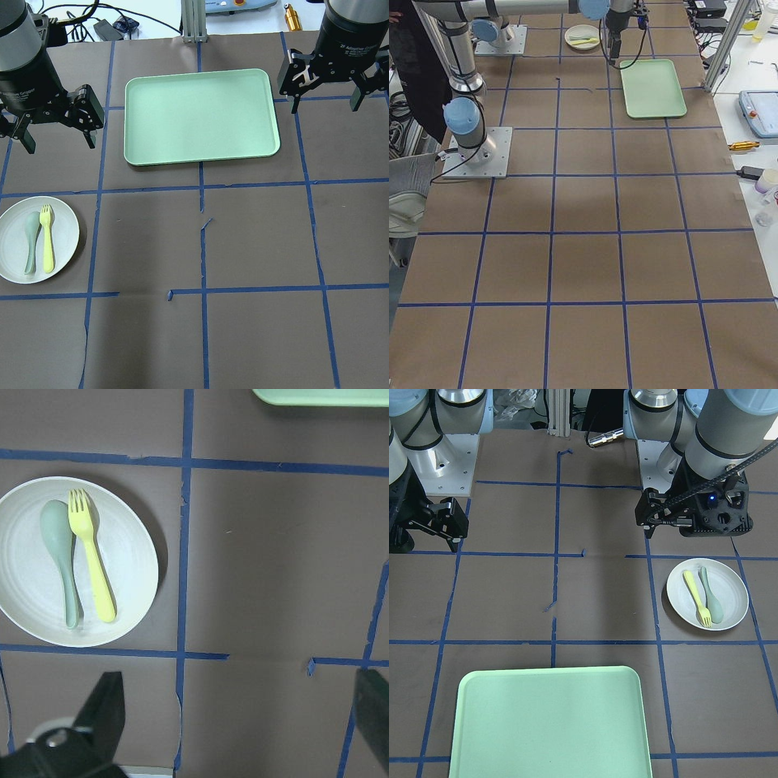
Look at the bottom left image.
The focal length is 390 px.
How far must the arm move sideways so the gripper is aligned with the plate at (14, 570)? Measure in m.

left by 0.245

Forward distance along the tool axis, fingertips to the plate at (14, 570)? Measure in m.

0.287

